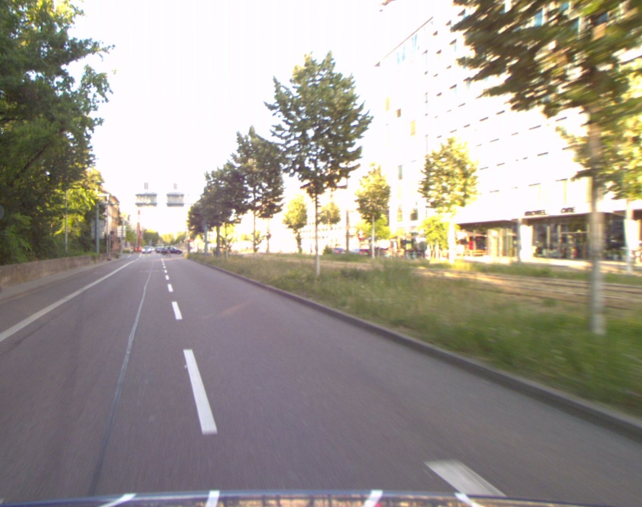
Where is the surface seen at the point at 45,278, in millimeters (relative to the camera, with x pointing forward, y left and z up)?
(21050, 13415, -1205)

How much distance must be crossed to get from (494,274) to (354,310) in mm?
14558

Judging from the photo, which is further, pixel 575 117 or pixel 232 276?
pixel 232 276

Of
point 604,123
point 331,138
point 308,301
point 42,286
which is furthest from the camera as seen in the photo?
point 42,286

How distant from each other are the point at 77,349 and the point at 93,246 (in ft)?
139

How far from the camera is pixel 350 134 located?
15618 mm

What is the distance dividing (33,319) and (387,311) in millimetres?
7845

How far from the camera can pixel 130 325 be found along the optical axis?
30.6 feet

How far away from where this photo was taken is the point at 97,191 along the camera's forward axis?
152 feet

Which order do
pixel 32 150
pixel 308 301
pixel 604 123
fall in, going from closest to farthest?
pixel 604 123 < pixel 308 301 < pixel 32 150

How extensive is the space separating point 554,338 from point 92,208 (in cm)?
4221

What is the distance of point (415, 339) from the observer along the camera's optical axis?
7740mm

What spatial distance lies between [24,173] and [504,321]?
20.4m

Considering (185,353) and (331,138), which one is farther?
(331,138)

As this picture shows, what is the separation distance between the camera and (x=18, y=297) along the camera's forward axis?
45.5 feet

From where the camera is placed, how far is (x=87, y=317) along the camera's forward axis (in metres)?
10.4

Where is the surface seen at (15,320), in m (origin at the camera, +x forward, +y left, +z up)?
(9.75, 7.00, -1.55)

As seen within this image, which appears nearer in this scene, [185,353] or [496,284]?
[185,353]

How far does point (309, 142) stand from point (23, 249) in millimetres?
15143

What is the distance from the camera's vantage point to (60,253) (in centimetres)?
2577

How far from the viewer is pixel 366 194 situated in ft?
126

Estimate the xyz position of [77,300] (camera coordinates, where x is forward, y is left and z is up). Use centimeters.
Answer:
(1357, 754, -145)

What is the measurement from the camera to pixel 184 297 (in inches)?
555
